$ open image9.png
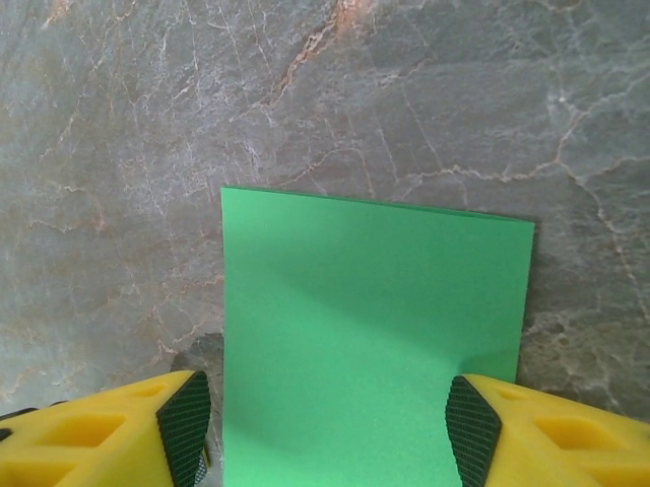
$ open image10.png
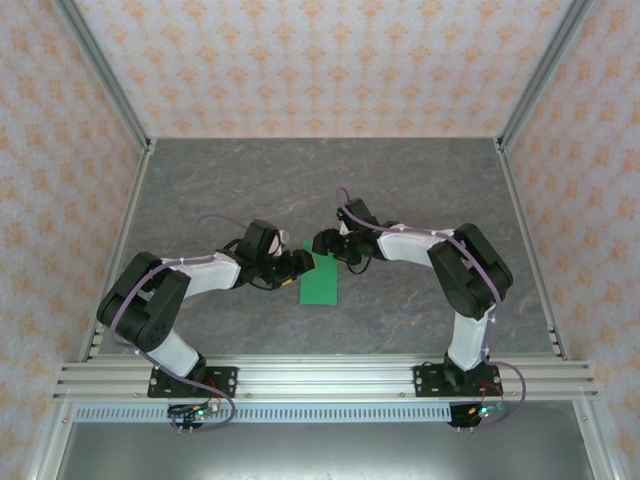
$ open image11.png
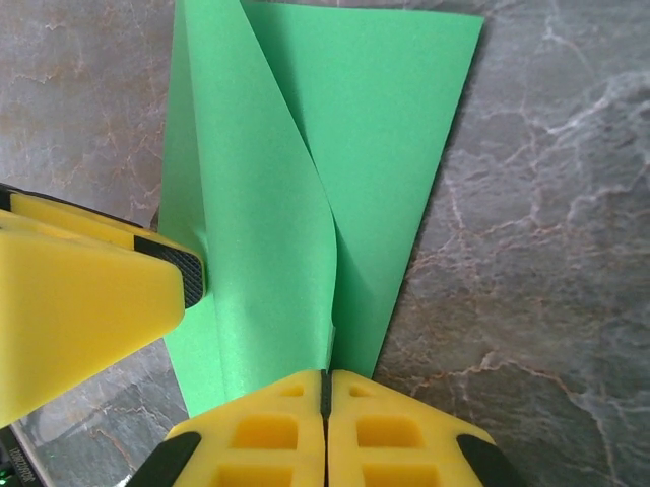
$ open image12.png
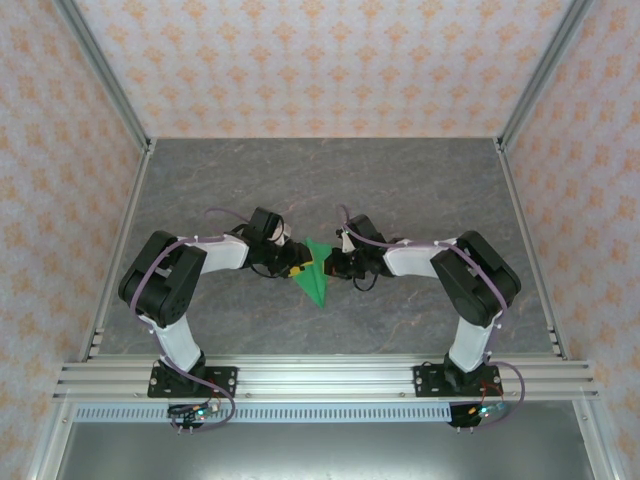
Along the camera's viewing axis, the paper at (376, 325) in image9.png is 4.1 inches out.
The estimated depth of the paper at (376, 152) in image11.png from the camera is 3.1 inches.
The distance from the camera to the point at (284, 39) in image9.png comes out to 4.3 inches.
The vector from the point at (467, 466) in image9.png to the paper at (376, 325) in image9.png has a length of 1.4 inches.
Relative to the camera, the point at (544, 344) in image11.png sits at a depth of 2.6 inches.
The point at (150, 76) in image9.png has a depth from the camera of 5.8 inches.
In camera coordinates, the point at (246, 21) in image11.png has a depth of 3.5 inches.
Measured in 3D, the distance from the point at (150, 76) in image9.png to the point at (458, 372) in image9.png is 5.7 inches.
